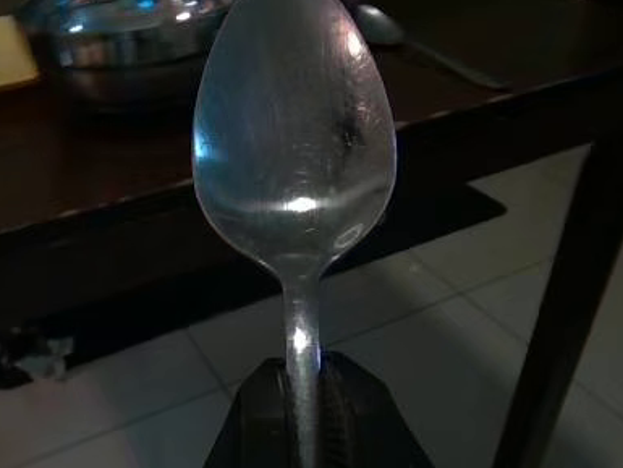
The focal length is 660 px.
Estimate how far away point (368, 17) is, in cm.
51.7
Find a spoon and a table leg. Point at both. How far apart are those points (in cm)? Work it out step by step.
Spoon: pixel (381, 29), depth ≈ 51.5 cm
Table leg: pixel (618, 162), depth ≈ 53.7 cm
Offset in the image plane ≈ 22.3 cm
Depth offset = 53.7 - 51.5 = 2.2 cm
Total distance = √(offset in the image plane² + depth offset²) = √(22.3² + 2.2²) = 22.4 cm
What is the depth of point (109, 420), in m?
1.066
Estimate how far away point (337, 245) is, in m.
0.127
